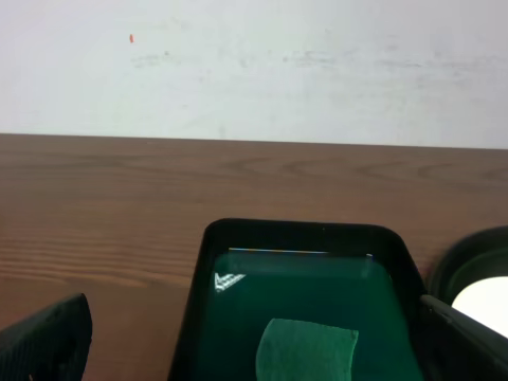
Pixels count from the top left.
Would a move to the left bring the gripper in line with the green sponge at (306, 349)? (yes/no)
no
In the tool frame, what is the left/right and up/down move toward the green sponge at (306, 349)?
1.5 in right, then 5.1 in down.
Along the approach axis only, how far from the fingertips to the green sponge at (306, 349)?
About 3.6 in.
